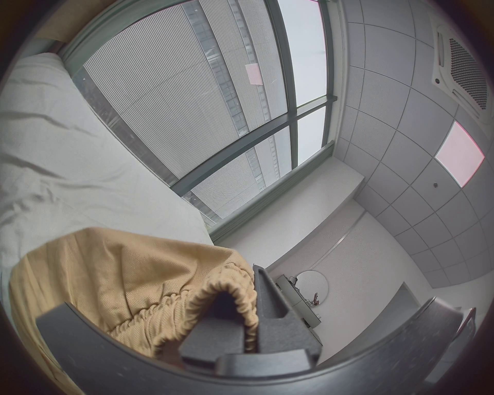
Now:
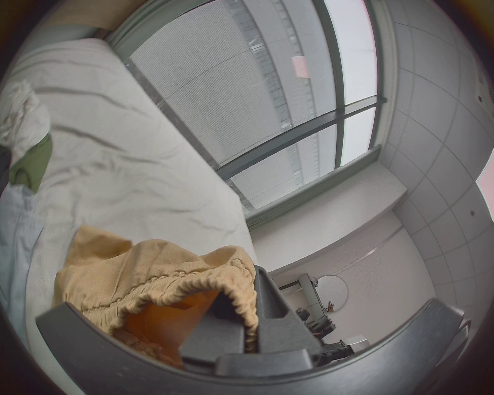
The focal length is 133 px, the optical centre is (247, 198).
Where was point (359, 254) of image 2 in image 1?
[330, 245]
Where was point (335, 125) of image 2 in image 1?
[288, 127]
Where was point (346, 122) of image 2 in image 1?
[299, 123]
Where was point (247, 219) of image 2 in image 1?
[212, 232]
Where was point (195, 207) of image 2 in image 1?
[148, 231]
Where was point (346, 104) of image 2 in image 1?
[297, 106]
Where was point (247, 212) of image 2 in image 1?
[214, 224]
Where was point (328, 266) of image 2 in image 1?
[303, 262]
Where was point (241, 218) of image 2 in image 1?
[204, 233]
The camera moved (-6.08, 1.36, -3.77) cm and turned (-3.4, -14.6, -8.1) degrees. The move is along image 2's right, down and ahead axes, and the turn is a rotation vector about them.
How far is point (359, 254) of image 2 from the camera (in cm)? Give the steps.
Same point in image 1: (330, 245)
Lens distortion: too large to triangulate
Depth by eye: about 187.1 cm
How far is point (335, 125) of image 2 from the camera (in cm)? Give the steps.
Same point in image 1: (288, 127)
Lens distortion: too large to triangulate
Depth by eye: about 132.3 cm
